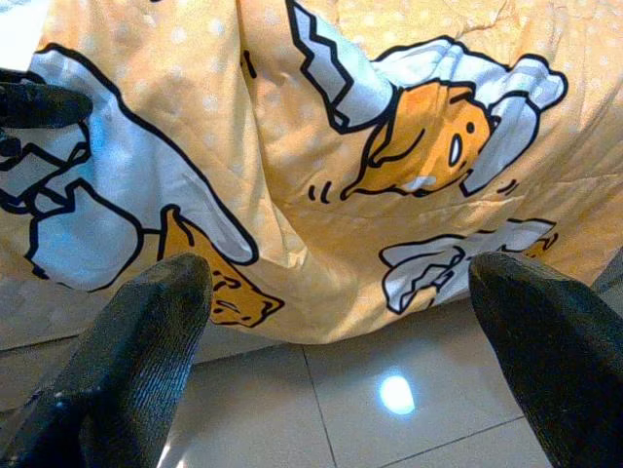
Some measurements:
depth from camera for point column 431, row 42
Roughly 36.6 cm.

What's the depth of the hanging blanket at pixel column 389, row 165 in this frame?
Roughly 35.6 cm.

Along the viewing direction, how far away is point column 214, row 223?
Roughly 33.4 cm.

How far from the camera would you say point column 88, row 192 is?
Roughly 31.2 cm.

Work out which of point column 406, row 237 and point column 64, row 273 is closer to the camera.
Point column 64, row 273.

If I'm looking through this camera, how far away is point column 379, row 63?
Roughly 34.7 cm.

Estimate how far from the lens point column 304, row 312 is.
Roughly 43.1 cm.

